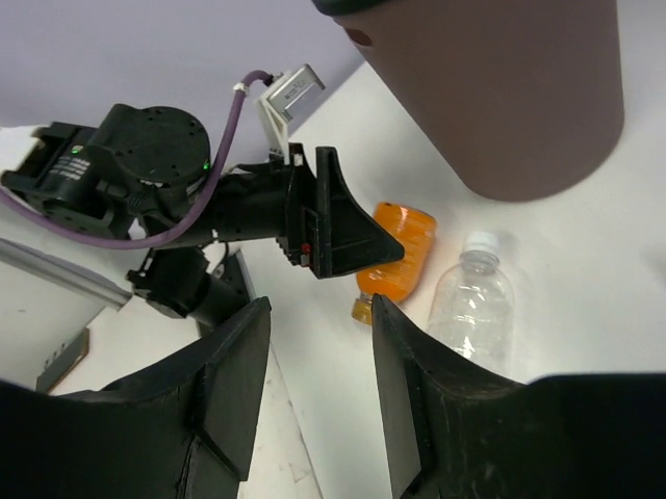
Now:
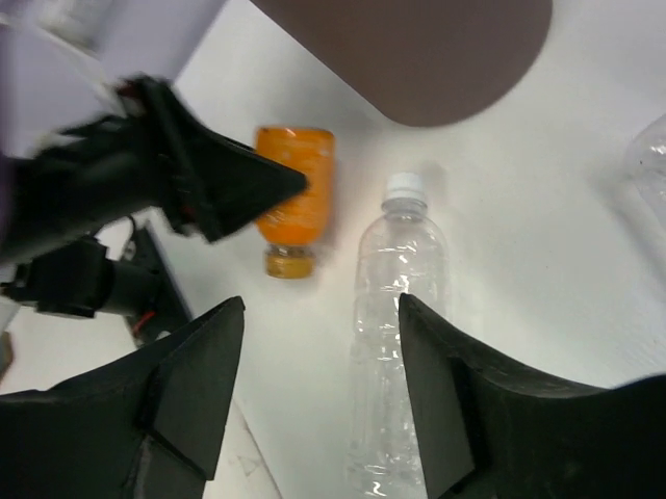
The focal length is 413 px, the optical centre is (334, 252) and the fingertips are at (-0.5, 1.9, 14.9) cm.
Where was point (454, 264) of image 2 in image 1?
[518, 316]
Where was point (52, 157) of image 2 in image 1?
[234, 180]
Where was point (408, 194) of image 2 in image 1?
[484, 249]
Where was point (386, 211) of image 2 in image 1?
[463, 260]
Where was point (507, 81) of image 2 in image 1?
[582, 170]
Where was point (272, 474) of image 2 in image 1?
[318, 483]
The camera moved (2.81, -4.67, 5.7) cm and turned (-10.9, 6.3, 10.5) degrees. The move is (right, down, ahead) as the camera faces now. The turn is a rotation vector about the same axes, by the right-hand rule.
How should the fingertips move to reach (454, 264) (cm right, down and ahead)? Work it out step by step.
In image 1: (518, 316)
Lens distortion: small
Without the rotation = (518, 316) rotated by (10.9, -6.3, -10.5) degrees = (467, 207)
Disparity in y = 207 - 264 = -57 px
Pixels from centre = 207 - 252 = -45 px
Depth = (focal length * move down - pixels from centre * move ahead) / disparity = (413 * (-4.67) - (-45) * 5.7) / (-57) = (-1928.71 - (-256.5)) / (-57) = -1672.21 / (-57) = 29.3 cm
Right of the camera = (x - centre x) * depth / focal length = (454 - 334) * 29.3 / 413 = 8.5 cm
Down from the camera = (y - centre y) * depth / focal length = (264 - 252) * 29.3 / 413 = 0.9 cm
Offset = (right, down, depth) - fingertips = (8.5, 0.9, 29.3) - (-0.5, 1.9, 14.9) = (9.0, -1.0, 14.4) cm
Between the fingers? no
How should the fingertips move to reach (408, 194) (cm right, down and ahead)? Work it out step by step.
In image 1: (484, 249)
Lens distortion: small
Without the rotation = (484, 249) rotated by (10.9, -6.3, -10.5) degrees = (427, 148)
Disparity in y = 148 - 194 = -46 px
Pixels from centre = 148 - 252 = -104 px
Depth = (focal length * move down - pixels from centre * move ahead) / disparity = (413 * (-4.67) - (-104) * 5.7) / (-46) = (-1928.71 - (-592.8)) / (-46) = -1335.91 / (-46) = 29.0 cm
Right of the camera = (x - centre x) * depth / focal length = (408 - 334) * 29.0 / 413 = 5.2 cm
Down from the camera = (y - centre y) * depth / focal length = (194 - 252) * 29.0 / 413 = -4.1 cm
Offset = (right, down, depth) - fingertips = (5.2, -4.1, 29.0) - (-0.5, 1.9, 14.9) = (5.7, -6.0, 14.1) cm
Between the fingers? no
